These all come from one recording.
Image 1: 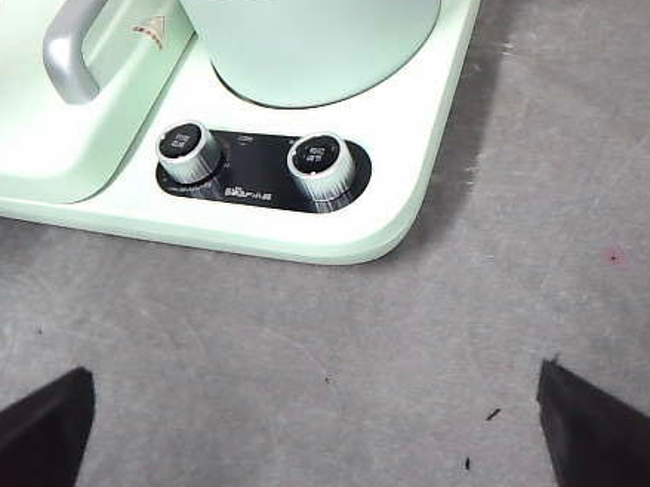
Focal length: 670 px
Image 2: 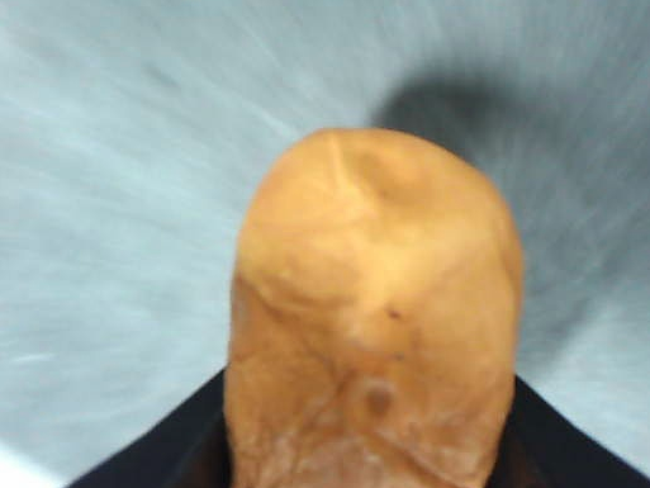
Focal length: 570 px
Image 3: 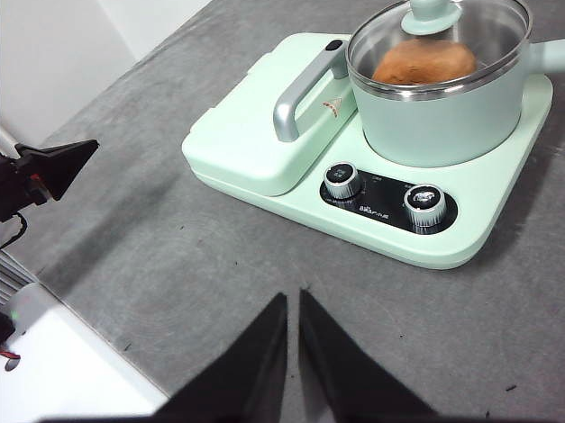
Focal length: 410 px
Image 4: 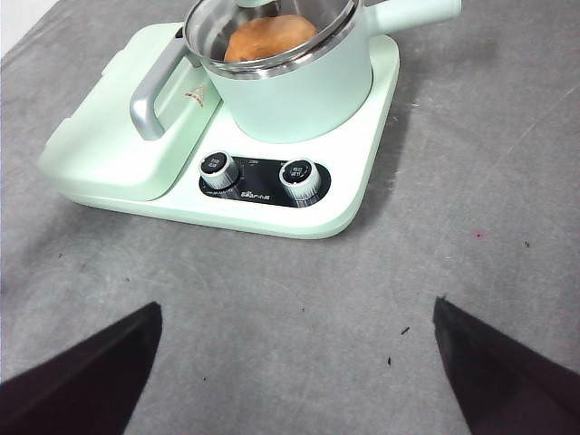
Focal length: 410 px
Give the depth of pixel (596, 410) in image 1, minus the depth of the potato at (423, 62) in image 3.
-25.0cm.

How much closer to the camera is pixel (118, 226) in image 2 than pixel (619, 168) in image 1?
20.7cm.

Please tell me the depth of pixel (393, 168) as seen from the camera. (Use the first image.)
35.5cm.

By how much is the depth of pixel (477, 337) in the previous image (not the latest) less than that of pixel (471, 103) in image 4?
10.5cm.

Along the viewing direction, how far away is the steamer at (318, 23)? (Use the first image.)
34.4cm.

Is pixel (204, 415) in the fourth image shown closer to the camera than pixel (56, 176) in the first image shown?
Yes.

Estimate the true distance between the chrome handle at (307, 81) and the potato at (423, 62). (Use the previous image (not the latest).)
11.6cm.

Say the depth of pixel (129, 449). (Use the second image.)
8.4cm.

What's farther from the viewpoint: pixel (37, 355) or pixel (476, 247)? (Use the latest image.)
Pixel (37, 355).

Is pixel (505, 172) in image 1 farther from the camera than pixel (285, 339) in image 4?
Yes.

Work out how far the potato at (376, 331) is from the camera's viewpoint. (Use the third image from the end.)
8.0cm.

